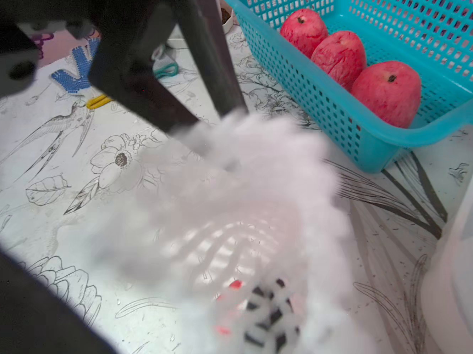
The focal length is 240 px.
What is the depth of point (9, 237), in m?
0.266
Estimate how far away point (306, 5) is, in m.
0.418
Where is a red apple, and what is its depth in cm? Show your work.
Position in the image: (387, 87)
Edge pixels: (366, 69), (416, 110)
Size in pixels = √((416 − 366)² + (110 − 69)²) = 65 px
Real size ≈ 6.4 cm
Distance = focal length × real size / size in pixels = 240 × 6.4 / 65 = 23.6 cm
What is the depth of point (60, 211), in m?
0.278
